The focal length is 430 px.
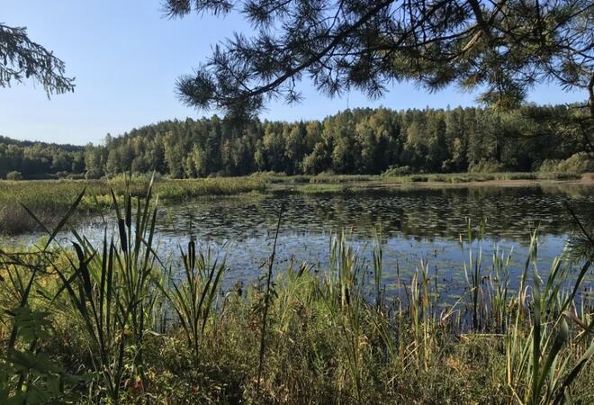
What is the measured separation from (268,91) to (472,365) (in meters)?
2.31

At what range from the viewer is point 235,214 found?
18.4m

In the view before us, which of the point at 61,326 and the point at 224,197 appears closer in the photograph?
the point at 61,326

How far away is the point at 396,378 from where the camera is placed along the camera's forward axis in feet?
8.38

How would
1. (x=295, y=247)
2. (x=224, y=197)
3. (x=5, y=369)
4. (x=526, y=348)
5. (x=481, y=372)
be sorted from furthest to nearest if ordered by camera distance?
(x=224, y=197), (x=295, y=247), (x=481, y=372), (x=526, y=348), (x=5, y=369)

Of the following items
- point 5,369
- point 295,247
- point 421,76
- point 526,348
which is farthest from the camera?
point 295,247

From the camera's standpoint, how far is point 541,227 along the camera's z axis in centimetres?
1262

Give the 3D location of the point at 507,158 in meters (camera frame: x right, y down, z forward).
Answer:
(1.34, -0.28, 2.74)

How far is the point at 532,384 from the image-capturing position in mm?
1794

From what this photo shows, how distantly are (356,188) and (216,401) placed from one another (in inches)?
1558

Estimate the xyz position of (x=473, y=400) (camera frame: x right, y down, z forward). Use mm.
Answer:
(931, 1040, 2264)

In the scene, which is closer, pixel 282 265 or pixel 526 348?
pixel 526 348

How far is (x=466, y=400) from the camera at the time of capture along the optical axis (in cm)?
229

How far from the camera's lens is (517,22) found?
9.71ft

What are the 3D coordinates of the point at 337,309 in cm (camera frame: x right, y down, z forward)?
(29, 78, 315)

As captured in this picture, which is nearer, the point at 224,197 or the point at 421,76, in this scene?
the point at 421,76

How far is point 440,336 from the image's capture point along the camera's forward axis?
365cm

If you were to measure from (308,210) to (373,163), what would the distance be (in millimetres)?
58855

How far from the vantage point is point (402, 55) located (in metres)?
3.20

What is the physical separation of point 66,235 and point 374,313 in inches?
429

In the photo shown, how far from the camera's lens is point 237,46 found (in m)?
2.64

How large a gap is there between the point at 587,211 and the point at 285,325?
1.98 metres

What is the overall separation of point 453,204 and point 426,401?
20.2 m
